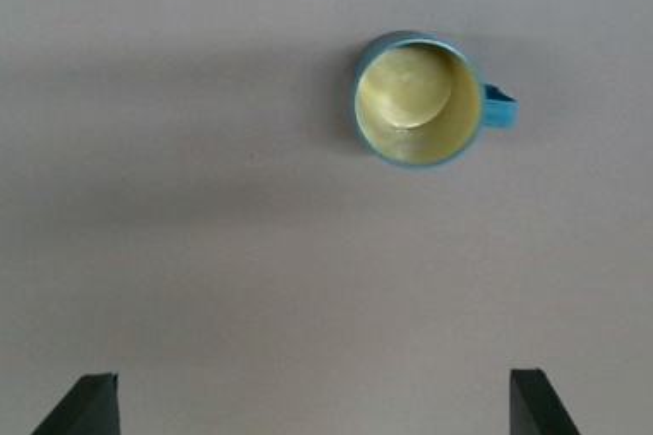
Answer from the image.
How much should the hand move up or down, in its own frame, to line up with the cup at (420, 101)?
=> 49 mm up.
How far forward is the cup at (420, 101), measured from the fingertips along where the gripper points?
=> About 339 mm.
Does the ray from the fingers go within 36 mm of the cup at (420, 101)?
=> nope
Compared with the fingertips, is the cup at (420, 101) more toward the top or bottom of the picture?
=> Top.
